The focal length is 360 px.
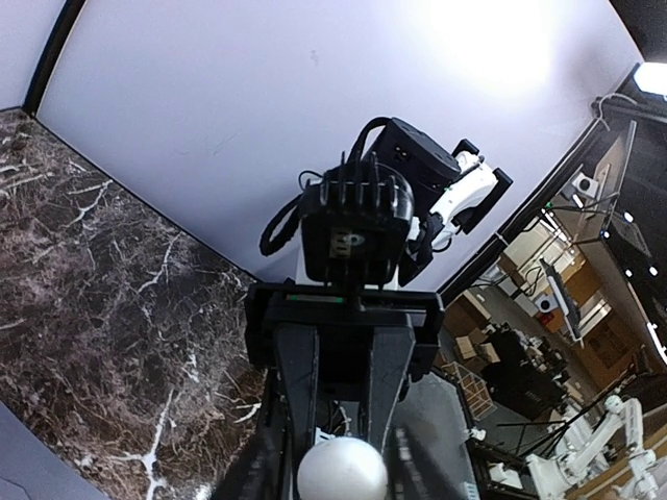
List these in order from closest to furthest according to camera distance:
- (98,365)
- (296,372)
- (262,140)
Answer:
(296,372) → (98,365) → (262,140)

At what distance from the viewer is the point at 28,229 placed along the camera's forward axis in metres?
0.376

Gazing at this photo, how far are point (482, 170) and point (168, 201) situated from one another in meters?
0.588

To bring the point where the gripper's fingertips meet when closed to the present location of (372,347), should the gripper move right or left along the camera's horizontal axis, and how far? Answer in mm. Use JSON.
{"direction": "right", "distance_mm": 19}

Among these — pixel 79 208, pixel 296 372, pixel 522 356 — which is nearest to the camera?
pixel 296 372

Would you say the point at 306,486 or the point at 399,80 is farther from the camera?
the point at 399,80

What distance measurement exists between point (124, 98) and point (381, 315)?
689mm

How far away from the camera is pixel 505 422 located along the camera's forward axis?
2.794 m

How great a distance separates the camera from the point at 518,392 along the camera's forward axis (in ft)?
9.954

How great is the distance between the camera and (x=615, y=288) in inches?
169.86

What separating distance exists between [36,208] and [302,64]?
496 mm

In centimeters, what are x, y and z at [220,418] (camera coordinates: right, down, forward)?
(-12.8, 20.4, 39.4)

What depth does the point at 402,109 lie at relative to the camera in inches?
23.51

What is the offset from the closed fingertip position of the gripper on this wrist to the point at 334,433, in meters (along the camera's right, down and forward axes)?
(0.012, 0.219, 0.396)

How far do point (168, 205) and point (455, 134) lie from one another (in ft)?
1.924

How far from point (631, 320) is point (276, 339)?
6.208 meters

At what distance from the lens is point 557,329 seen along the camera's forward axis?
4354 mm

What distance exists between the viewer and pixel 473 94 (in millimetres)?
575

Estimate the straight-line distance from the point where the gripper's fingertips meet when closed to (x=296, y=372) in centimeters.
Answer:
5.6

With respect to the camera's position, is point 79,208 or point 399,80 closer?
point 79,208

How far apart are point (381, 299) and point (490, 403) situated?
2914 mm

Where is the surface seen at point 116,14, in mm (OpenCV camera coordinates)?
(-412, -469, 515)

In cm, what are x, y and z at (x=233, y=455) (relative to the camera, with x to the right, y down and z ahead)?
(-10.6, 23.9, 36.3)

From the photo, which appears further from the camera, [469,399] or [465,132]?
[469,399]

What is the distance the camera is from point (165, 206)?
693 mm

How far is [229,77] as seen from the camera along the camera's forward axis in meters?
0.580

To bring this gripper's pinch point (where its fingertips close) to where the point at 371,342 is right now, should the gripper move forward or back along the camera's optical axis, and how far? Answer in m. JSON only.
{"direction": "forward", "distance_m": 0.065}
